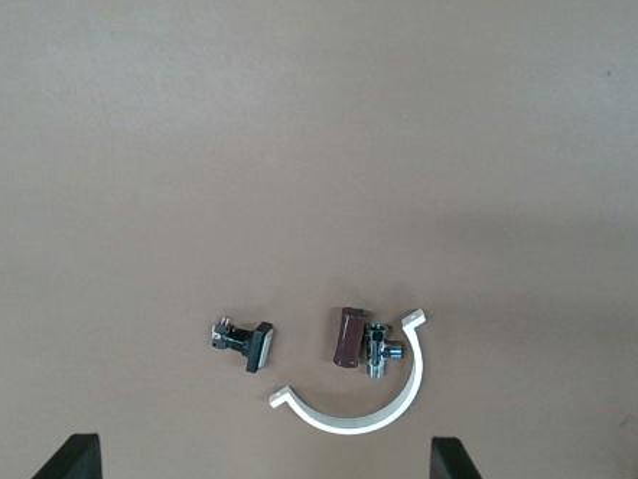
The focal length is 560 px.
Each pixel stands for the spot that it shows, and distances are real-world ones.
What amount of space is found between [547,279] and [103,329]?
19.71 inches

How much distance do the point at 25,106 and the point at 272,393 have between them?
0.417 meters

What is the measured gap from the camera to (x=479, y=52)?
0.570 metres

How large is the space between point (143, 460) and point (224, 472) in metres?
0.100

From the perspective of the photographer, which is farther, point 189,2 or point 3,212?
point 3,212

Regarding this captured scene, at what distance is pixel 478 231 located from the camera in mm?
602

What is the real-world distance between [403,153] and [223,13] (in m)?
0.233

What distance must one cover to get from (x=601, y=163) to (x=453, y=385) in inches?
11.21

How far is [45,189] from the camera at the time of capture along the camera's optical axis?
0.606 metres

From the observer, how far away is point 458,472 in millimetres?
129

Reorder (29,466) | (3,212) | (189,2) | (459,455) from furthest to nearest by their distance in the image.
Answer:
(29,466) → (3,212) → (189,2) → (459,455)

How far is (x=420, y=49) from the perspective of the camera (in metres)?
0.571

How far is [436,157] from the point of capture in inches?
23.21

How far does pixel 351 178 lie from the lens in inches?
23.45

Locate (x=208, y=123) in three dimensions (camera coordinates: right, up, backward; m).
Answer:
(-0.117, 0.122, -0.589)

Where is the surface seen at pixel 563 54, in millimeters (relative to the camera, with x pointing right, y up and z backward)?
(243, 184, -568)

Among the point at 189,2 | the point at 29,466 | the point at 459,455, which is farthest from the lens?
the point at 29,466

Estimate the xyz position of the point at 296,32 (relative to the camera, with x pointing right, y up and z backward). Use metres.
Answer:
(-0.023, 0.209, -0.571)

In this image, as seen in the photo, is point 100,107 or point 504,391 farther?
point 504,391

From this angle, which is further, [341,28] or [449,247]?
[449,247]

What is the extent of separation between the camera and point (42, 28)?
57.5cm

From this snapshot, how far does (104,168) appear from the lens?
60.0 centimetres

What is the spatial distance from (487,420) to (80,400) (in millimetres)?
479
